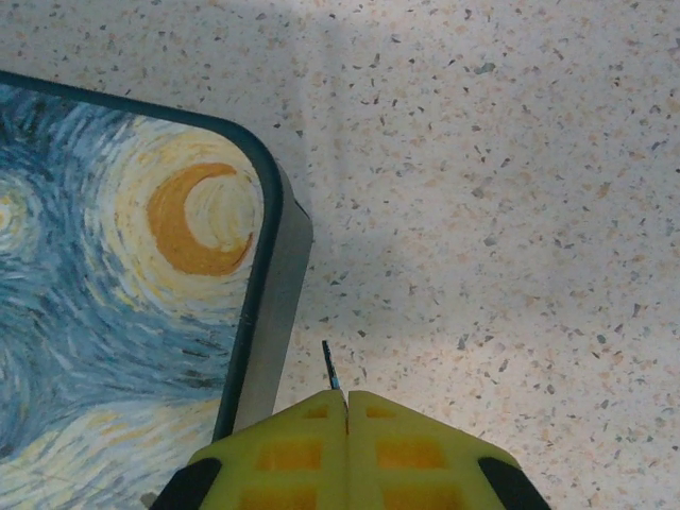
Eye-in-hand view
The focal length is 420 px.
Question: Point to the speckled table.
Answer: (510, 159)

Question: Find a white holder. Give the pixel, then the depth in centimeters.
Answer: not in this picture

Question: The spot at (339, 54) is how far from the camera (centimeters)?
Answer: 15

